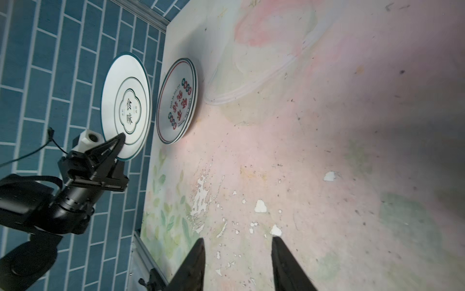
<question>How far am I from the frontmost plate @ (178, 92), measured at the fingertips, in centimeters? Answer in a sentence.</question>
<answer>The straight-line distance between the gripper tips and the frontmost plate @ (178, 92) is 42.4 cm.</answer>
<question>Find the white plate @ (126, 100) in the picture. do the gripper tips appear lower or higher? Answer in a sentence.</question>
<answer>In the picture, the gripper tips appear lower than the white plate @ (126, 100).</answer>
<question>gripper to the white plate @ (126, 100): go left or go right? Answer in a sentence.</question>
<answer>Horizontally, the white plate @ (126, 100) is offset from the gripper to the left.</answer>
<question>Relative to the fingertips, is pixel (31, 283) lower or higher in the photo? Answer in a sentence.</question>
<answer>In the photo, pixel (31, 283) appears lower than the fingertips.</answer>
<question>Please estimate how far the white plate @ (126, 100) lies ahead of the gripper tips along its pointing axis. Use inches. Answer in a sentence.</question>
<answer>Ignoring sideways offset, the white plate @ (126, 100) is ahead of the fingertips along the gripper's pointing direction by 9.5 in.</answer>
